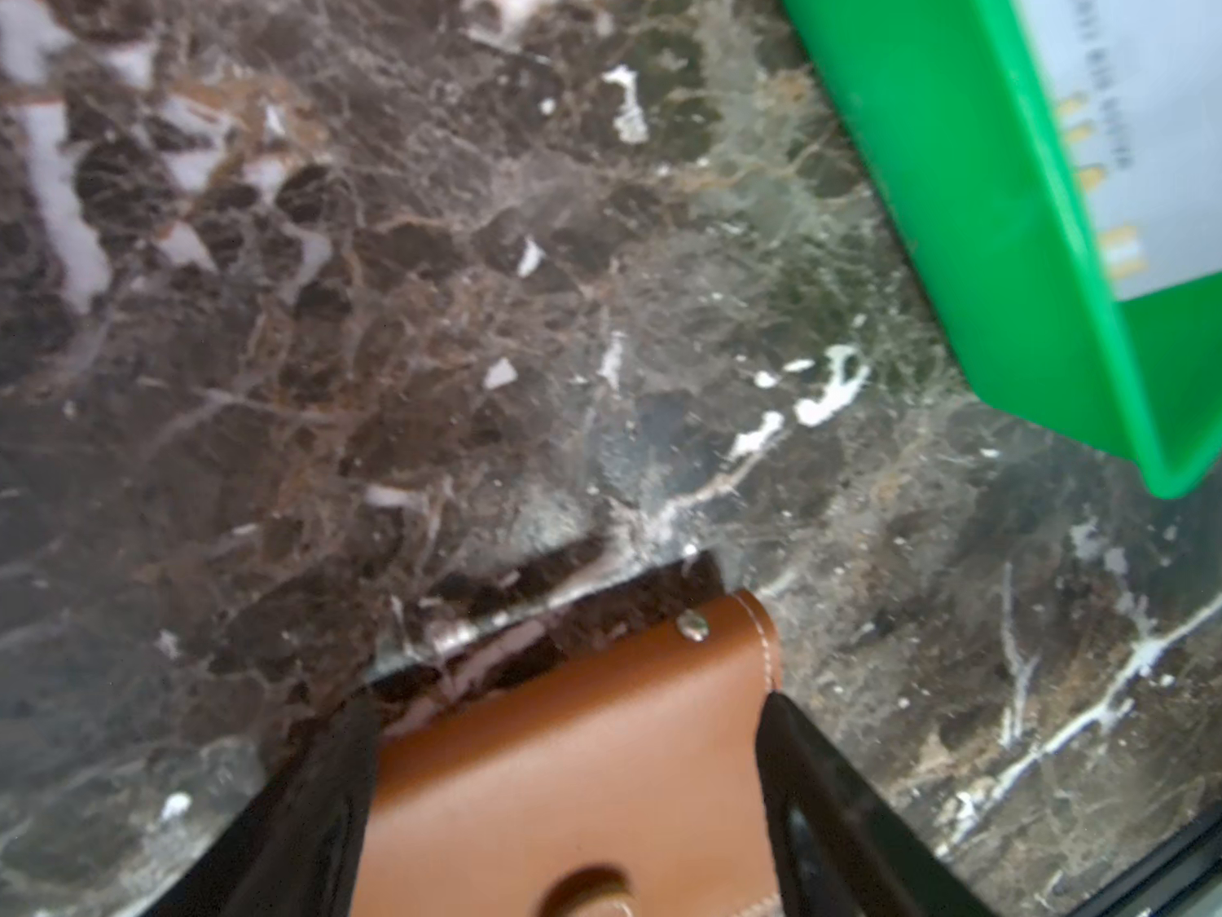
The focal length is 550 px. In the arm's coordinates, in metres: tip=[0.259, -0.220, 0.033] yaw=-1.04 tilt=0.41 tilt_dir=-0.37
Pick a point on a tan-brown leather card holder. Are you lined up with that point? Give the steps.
Tan-brown leather card holder: at (573, 800)
Where the gripper would land: (536, 686)
Gap right in the picture ≈ 0.006 m
Gap up in the picture ≈ -0.021 m
Picture right, in the arm's axes = (cos(yaw), sin(yaw)) = (cos(-1.04), sin(-1.04)) = (0.506, -0.862)
Picture up, in the arm's axes = (-sin(yaw), cos(yaw)) = (0.862, 0.506)
Move = gap right × picture right + gap up × picture up = 0.006 × (0.506, -0.862) + (-0.021) × (0.862, 0.506) = (-0.015, -0.016) m
Target = tip + move = (0.259, -0.220) + (-0.015, -0.016) = (0.244, -0.236) m
Distance to move = √((-0.015)² + (-0.016)²) = 0.022 m
Lined up (within 0.02 m)? 0.022 ≥ 0.02, so no
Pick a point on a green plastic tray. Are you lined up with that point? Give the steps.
Green plastic tray: at (1127, 378)
Where the gripper would land: (536, 686)
Gap right in the picture ≈ 0.099 m
Gap up in the picture ≈ 0.053 m
Picture right, in the arm's axes = (cos(yaw), sin(yaw)) = (cos(-1.04), sin(-1.04)) = (0.506, -0.862)
Picture up, in the arm's axes = (-sin(yaw), cos(yaw)) = (0.862, 0.506)
Move = gap right × picture right + gap up × picture up = 0.099 × (0.506, -0.862) + 0.053 × (0.862, 0.506) = (0.096, -0.059) m
Target = tip + move = (0.259, -0.220) + (0.096, -0.059) = (0.355, -0.279) m
Distance to move = √(0.096² + (-0.059)²) = 0.113 m
Lined up (within 0.02 m)? 0.113 ≥ 0.02, so no
